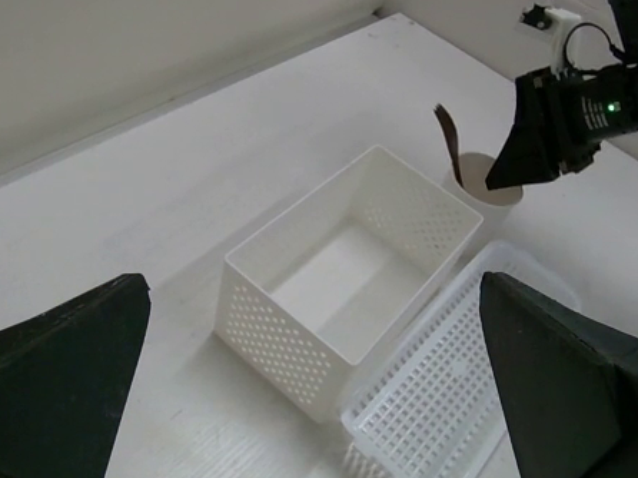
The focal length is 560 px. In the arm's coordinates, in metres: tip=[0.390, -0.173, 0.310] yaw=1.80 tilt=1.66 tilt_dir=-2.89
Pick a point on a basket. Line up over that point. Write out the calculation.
Basket: at (325, 286)
Where the gripper would land: below the image
Error right in the image: about 0.065 m
Error up in the image: about 0.228 m
Image right, in the arm's axes = (cos(yaw), sin(yaw)) = (cos(1.80), sin(1.80)) = (-0.227, 0.974)
Image up, in the arm's axes = (-sin(yaw), cos(yaw)) = (-0.974, -0.227)
Move = error right * image right + error up * image up = 0.065 * (-0.227, 0.974) + 0.228 * (-0.974, -0.227) = (-0.237, 0.012) m
Target = tip + move = (0.390, -0.173) + (-0.237, 0.012) = (0.153, -0.161) m
Length of the move = sqrt((-0.237)^2 + 0.012^2) = 0.237 m
Already lined up (within 0.02 m)? 0.237 >= 0.02, so no
